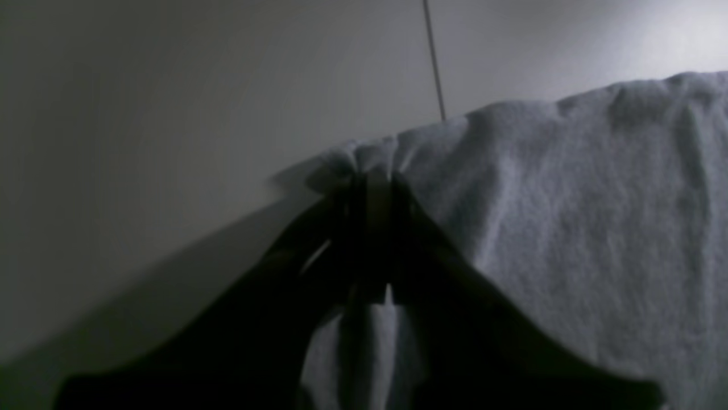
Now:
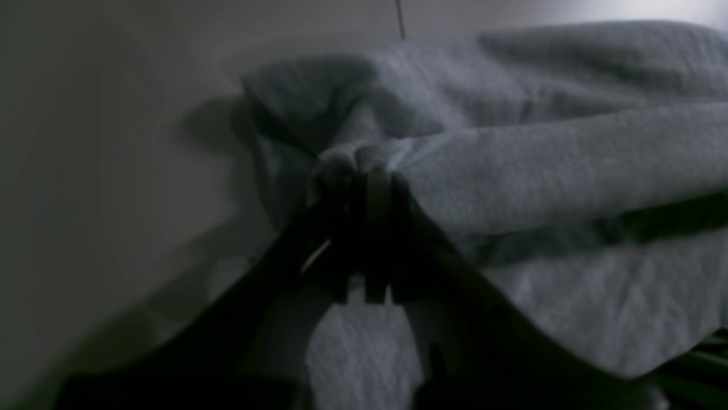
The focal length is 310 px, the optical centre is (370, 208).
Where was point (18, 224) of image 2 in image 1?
out of view
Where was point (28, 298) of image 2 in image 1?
out of view
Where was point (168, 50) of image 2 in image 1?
out of view
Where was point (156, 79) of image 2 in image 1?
out of view
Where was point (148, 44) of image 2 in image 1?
out of view
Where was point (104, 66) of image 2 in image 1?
out of view
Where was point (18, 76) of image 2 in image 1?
out of view
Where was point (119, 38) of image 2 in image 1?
out of view
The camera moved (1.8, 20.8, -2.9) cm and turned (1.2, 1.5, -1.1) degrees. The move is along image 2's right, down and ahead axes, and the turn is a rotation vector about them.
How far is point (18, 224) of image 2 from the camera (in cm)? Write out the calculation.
Same point in image 1: out of view, so can't triangulate
Estimated depth ≈ 11.5 cm
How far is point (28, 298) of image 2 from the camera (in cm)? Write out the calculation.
Same point in image 1: out of view, so can't triangulate
Estimated depth ≈ 11.7 cm
